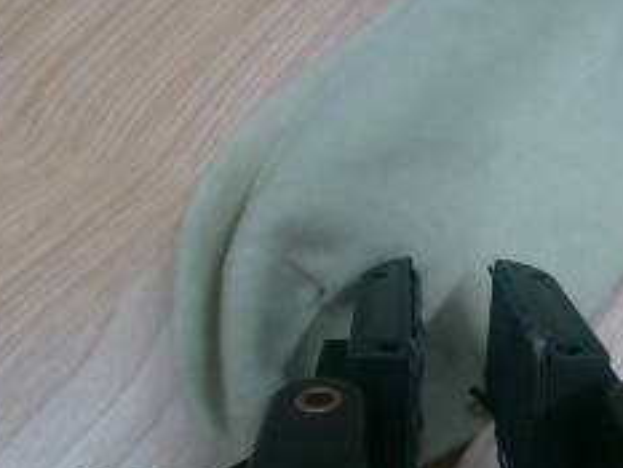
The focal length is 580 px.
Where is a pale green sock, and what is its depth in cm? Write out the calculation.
Location: (504, 129)
Opposite edges: (363, 33), (616, 280)
Size in the image = √((616 − 363)² + (280 − 33)²) = 354 px
Real size ≈ 7.6 cm
Depth = focal length × real size / size in the image = 580 × 7.6 / 354 = 12.5 cm
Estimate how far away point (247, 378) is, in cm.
9.5
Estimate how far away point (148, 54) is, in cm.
13.7
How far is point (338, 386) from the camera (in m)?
0.07
